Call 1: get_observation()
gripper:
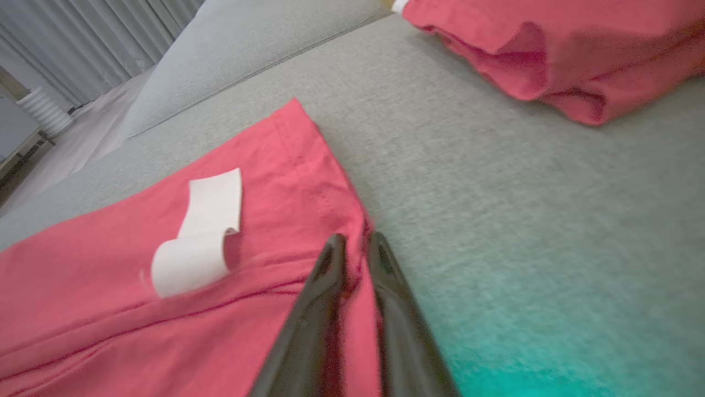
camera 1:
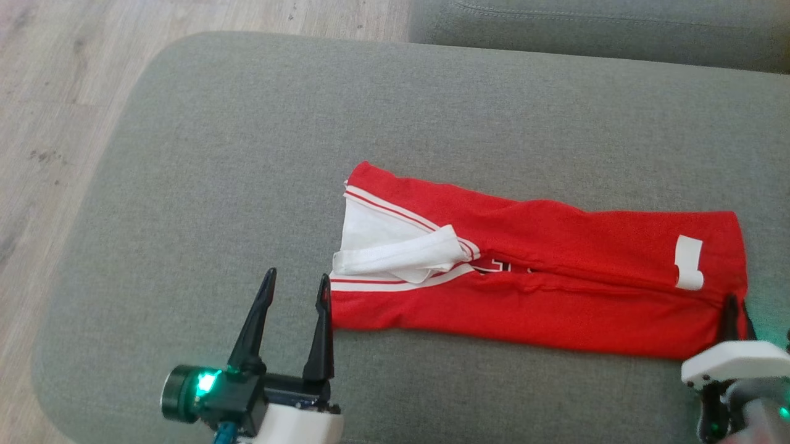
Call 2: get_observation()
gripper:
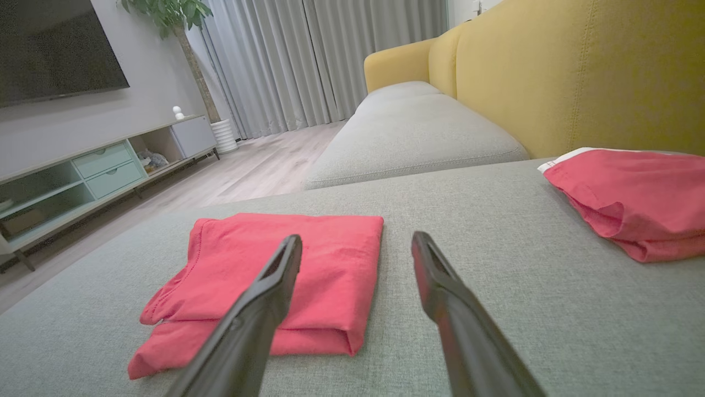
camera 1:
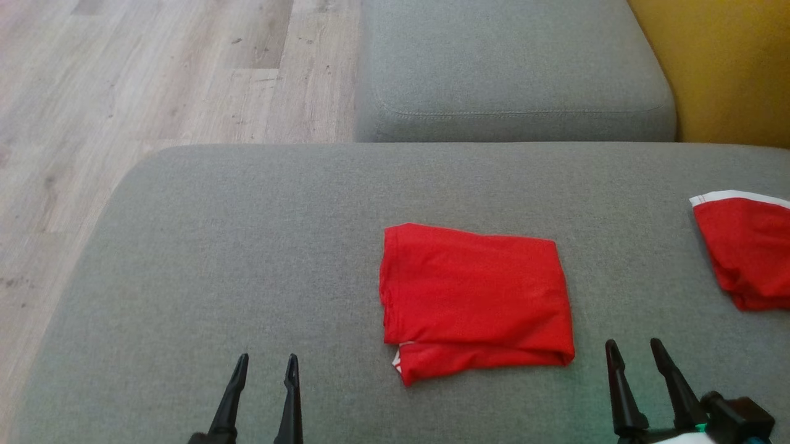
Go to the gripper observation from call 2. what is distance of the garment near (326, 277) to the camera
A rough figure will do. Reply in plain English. The garment near (326, 277) sits about 21 centimetres away.
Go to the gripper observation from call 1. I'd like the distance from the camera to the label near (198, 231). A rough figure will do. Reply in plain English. The camera is 12 centimetres from the label near (198, 231).
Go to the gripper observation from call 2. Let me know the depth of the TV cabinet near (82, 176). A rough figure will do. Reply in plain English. Around 169 centimetres.
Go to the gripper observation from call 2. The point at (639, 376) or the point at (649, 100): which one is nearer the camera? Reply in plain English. The point at (639, 376) is the nearer one.
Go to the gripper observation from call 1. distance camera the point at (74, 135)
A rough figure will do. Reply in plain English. The point at (74, 135) sits about 210 centimetres away.
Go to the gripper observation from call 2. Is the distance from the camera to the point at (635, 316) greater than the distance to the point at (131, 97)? No
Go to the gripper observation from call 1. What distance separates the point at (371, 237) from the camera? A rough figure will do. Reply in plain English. 10 centimetres or so.
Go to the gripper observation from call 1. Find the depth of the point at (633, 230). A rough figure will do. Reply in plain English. 8 centimetres or so.
